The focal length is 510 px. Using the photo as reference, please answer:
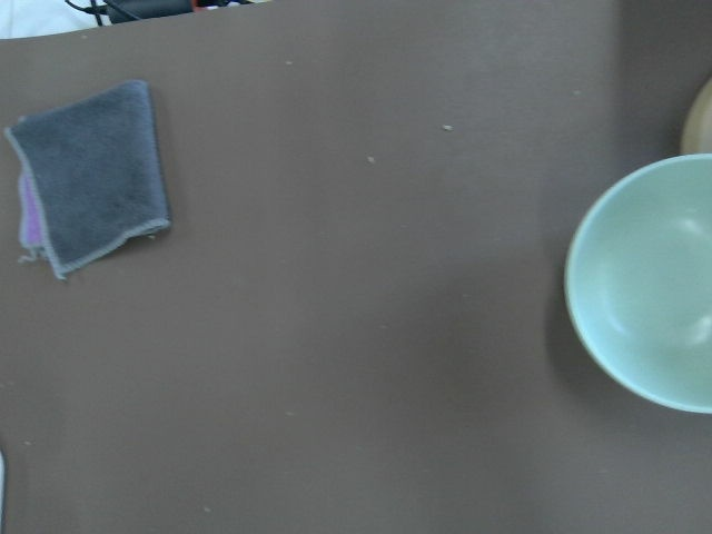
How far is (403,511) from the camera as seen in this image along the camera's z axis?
344mm

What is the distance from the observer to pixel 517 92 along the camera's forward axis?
34.8 centimetres

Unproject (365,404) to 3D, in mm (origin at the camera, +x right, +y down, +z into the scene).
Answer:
(6, 96, 355)

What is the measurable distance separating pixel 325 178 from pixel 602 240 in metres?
0.188

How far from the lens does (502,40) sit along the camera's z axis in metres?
0.353

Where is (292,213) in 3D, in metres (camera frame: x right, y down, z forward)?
(-0.048, -0.038, 0.377)

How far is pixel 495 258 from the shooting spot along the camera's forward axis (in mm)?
343

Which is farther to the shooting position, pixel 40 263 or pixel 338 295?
pixel 40 263

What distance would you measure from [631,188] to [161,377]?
342 mm

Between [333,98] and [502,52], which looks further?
[333,98]

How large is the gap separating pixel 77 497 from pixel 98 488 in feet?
0.067

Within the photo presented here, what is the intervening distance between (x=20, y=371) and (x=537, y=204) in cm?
42.2

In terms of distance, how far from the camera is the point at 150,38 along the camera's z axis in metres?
0.416

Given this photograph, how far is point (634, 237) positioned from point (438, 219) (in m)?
0.120

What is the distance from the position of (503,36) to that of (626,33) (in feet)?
0.256

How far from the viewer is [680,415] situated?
1.025 feet

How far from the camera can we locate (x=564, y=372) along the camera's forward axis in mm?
329

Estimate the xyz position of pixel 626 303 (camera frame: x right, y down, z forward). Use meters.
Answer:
(0.165, 0.023, 0.314)

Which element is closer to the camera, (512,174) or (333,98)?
(512,174)

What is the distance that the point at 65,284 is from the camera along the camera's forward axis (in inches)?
16.36

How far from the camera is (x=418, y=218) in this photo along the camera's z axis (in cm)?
35.6
